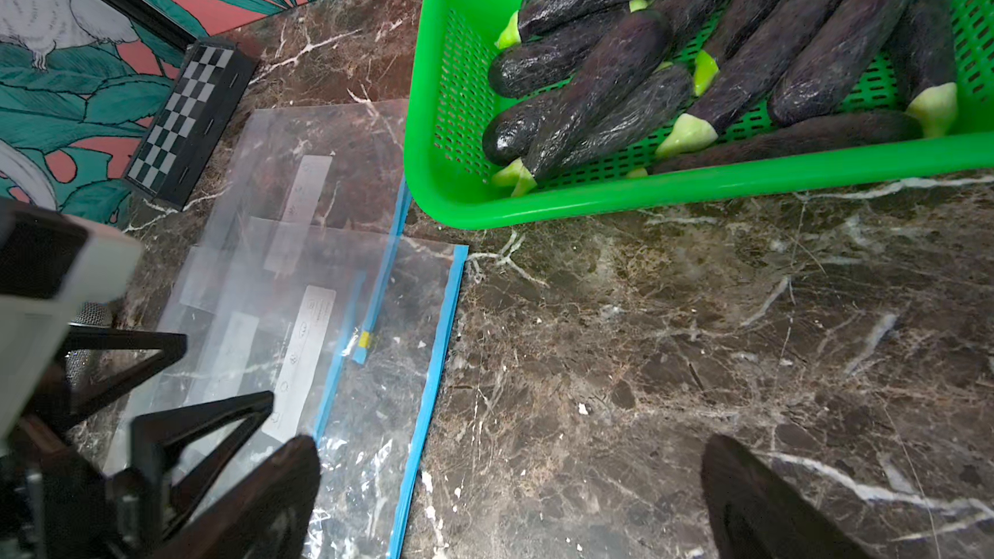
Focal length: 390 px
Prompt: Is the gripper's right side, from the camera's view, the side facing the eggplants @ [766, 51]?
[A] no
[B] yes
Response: B

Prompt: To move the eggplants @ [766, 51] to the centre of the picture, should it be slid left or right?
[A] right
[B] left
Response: B

